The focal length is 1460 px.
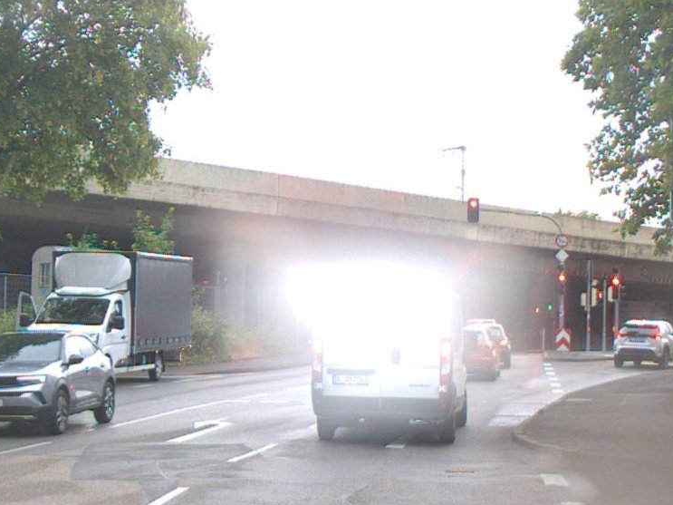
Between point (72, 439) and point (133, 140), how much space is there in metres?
14.1

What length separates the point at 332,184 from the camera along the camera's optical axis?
218 ft

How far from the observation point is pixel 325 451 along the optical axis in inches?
775

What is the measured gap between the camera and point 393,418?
67.1 ft

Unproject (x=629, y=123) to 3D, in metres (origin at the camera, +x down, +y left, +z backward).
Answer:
(-1.99, -4.74, -24.24)

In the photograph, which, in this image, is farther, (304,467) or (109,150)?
(109,150)

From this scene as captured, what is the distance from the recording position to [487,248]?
76142 mm

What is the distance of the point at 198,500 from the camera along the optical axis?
13709 mm

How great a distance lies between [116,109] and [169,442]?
13.3 m

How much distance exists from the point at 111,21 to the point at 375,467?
54.9 ft

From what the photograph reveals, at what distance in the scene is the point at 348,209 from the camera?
6698 cm

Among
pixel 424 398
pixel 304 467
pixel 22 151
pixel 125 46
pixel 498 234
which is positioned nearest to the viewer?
pixel 304 467

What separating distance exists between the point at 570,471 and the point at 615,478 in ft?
3.07

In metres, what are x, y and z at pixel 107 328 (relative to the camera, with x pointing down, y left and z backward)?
(1.76, 5.57, -35.29)

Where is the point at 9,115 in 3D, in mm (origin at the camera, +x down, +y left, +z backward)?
(-2833, 7079, -31464)

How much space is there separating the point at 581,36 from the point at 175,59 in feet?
37.6

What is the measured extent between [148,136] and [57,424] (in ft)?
33.5

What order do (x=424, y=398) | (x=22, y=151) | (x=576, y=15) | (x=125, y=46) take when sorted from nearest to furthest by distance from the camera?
(x=424, y=398) → (x=576, y=15) → (x=125, y=46) → (x=22, y=151)

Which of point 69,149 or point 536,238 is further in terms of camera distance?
point 536,238

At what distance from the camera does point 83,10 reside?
100 ft

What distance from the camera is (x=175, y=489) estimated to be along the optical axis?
48.7 feet

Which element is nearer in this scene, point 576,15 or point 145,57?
point 576,15

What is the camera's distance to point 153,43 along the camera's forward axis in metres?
34.0
